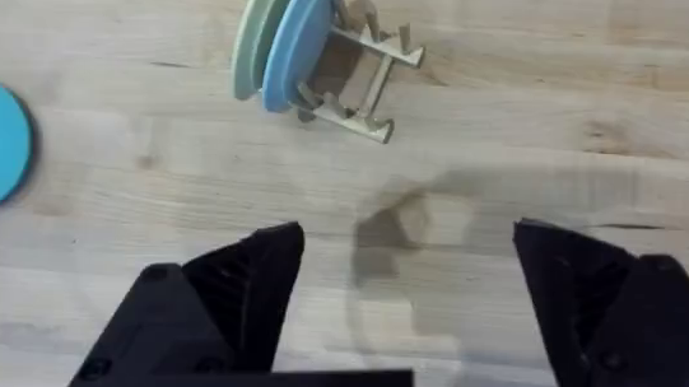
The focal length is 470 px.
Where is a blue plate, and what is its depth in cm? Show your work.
Position in the image: (5, 141)
Edges: (15, 93), (15, 194)
Span in pixels = 194 − 93 = 101 px
Real span ≈ 8.4 cm
Depth = focal length × real span / span in pixels = 470 × 8.4 / 101 = 39.1 cm
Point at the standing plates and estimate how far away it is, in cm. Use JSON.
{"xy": [285, 38], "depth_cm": 27.8}
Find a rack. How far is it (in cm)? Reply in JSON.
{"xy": [380, 85], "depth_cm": 38.3}
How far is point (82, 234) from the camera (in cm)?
39.0
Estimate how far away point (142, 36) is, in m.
0.395
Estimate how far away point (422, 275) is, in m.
0.384
